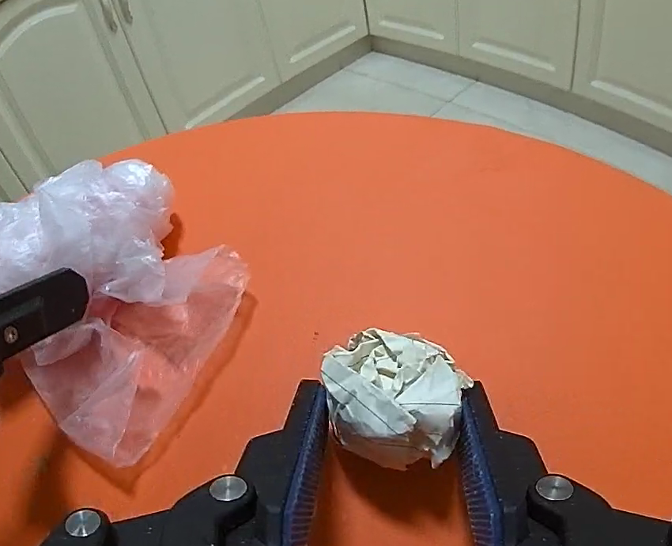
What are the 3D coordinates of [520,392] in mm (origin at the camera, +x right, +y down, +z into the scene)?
(52, 34, 129)

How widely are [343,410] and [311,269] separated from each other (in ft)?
0.242

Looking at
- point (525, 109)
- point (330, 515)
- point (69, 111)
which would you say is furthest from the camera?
point (525, 109)

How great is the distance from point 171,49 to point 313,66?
531 mm

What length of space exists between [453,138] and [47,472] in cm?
20.8

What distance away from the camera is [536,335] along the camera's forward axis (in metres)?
0.141

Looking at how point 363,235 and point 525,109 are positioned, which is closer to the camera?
point 363,235

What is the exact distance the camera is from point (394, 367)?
11.5 cm

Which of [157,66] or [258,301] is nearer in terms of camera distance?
[258,301]

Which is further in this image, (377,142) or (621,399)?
(377,142)

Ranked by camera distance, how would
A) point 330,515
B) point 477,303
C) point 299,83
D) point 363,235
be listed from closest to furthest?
point 330,515, point 477,303, point 363,235, point 299,83

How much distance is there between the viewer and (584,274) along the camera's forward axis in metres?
0.150

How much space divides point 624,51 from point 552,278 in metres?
1.207

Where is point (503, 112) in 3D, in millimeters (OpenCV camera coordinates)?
(480, -471, 1311)

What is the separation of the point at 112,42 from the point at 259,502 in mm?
1242

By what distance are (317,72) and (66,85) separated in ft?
2.789

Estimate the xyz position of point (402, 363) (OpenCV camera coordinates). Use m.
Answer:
(0.016, 0.022, 0.116)

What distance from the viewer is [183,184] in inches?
8.62

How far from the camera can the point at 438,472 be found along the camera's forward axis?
0.363 ft

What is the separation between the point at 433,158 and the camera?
0.655ft

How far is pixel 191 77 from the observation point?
1237mm

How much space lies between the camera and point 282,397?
14.0 centimetres

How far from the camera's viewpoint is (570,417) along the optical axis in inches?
4.70
